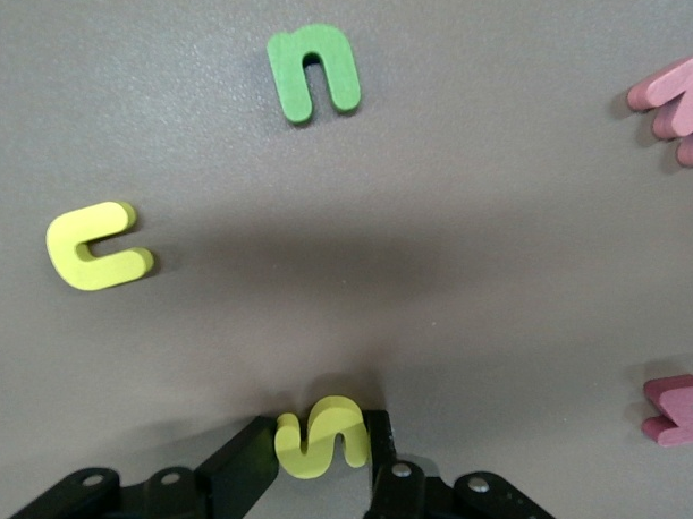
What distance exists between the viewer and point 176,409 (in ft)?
0.465

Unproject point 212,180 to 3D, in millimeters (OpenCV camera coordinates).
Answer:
(-40, -23, 131)

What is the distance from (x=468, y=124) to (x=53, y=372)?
15.1 centimetres

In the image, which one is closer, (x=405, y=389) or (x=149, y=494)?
(x=149, y=494)

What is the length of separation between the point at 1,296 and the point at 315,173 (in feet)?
0.329

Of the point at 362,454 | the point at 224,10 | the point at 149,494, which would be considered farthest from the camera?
the point at 362,454

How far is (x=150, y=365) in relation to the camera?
138 millimetres

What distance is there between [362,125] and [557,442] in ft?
0.446

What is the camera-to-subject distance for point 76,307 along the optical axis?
132mm

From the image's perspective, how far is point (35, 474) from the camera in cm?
13.9

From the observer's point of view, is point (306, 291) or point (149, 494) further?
point (306, 291)

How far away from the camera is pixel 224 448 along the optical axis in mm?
131

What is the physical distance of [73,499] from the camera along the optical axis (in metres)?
0.100

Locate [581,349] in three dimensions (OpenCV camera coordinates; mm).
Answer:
(85, 33, 157)

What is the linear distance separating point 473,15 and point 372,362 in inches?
4.43

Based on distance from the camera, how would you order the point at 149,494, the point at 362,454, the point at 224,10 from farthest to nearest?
the point at 362,454, the point at 224,10, the point at 149,494

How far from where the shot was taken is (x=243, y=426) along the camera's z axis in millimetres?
146

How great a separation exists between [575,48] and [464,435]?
13.5cm

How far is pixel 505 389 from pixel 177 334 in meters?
0.114

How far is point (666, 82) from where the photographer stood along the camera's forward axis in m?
0.137

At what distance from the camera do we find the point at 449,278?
5.74 inches

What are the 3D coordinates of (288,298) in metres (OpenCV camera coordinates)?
(-0.018, 0.013, 0.140)

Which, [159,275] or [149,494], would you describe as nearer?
[149,494]
